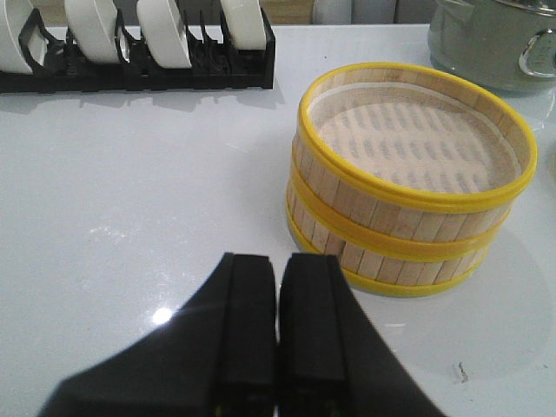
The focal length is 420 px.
camera depth of point (509, 208) (millimeters)	365
camera depth of point (412, 174) (millimeters)	400
camera depth of point (192, 89) (millimeters)	645
camera depth of point (169, 20) (millimeters)	574
